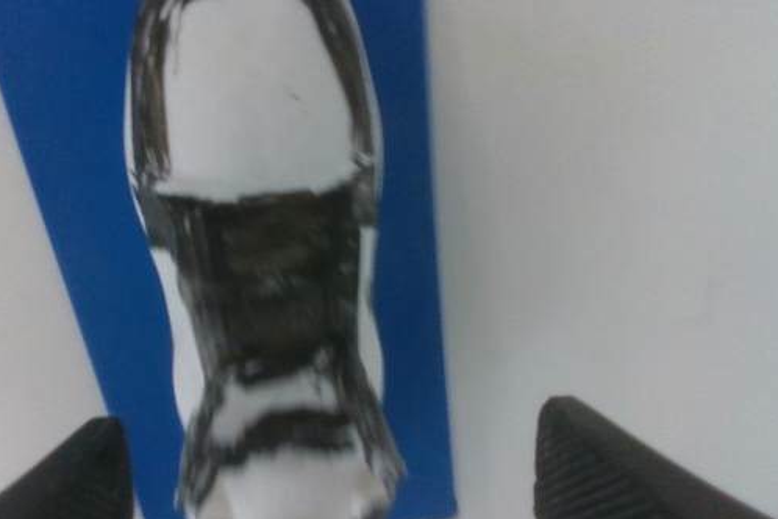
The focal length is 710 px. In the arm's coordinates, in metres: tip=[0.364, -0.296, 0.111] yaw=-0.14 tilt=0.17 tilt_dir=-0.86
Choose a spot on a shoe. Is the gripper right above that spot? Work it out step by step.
Shoe: at (266, 282)
Where the gripper would land: (340, 416)
Gap right in the image ≈ -0.011 m
Gap up in the image ≈ 0.023 m
Image right, in the arm's axes = (cos(yaw), sin(yaw)) = (cos(-0.14), sin(-0.14)) = (0.990, -0.140)
Image up, in the arm's axes = (-sin(yaw), cos(yaw)) = (0.140, 0.990)
Move = gap right × image right + gap up × image up = -0.011 × (0.990, -0.140) + 0.023 × (0.140, 0.990) = (-0.008, 0.024) m
Target = tip + move = (0.364, -0.296) + (-0.008, 0.024) = (0.356, -0.272) m
Length of the move = √((-0.008)² + 0.024²) = 0.025 m
Lined up (within 0.02 m)? 0.025 ≥ 0.02, so no
